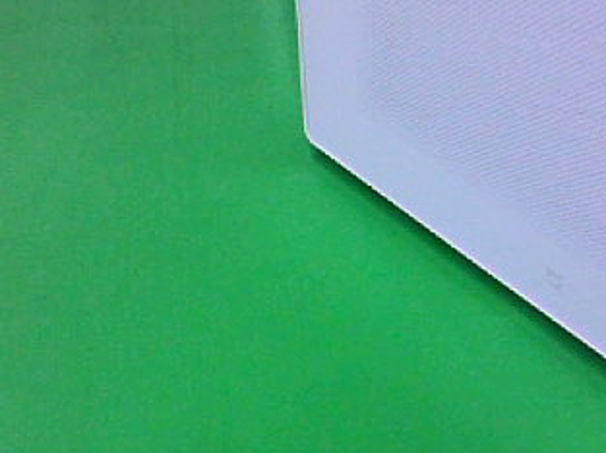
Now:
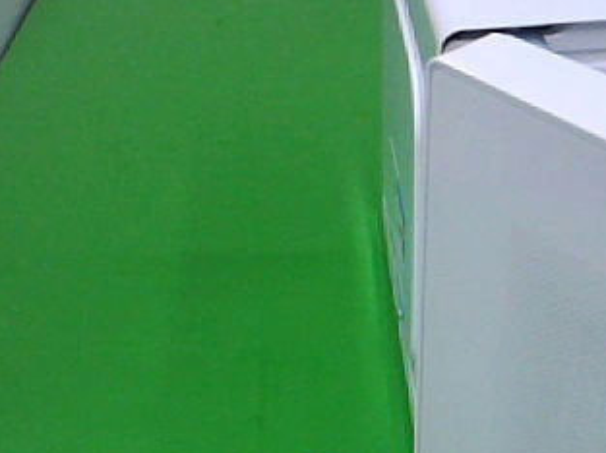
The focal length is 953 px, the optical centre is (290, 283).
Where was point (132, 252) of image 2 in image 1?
out of view
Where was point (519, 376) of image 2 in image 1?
out of view
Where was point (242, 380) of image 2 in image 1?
[157, 56]
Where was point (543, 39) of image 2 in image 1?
out of view
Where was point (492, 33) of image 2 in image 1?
out of view
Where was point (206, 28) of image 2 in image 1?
out of view
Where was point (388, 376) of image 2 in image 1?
[287, 43]
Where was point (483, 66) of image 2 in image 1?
out of view
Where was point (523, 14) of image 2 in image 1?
out of view
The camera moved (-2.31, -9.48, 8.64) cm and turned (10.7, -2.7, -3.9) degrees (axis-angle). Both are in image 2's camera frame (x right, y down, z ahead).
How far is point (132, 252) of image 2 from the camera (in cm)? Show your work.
In image 1: out of view, so can't triangulate
Depth ≈ 69.9 cm
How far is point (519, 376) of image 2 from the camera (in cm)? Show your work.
In image 1: out of view, so can't triangulate
Depth ≈ 35.5 cm
